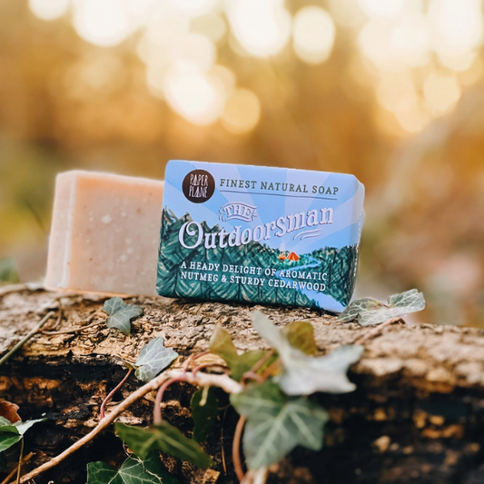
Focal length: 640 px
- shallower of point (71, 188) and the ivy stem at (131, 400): the ivy stem at (131, 400)
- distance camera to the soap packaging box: 27.6 centimetres
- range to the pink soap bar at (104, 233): 30.9 centimetres
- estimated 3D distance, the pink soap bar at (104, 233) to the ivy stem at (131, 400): 10.7 centimetres
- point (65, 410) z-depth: 26.0 centimetres
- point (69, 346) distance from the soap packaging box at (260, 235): 9.3 centimetres
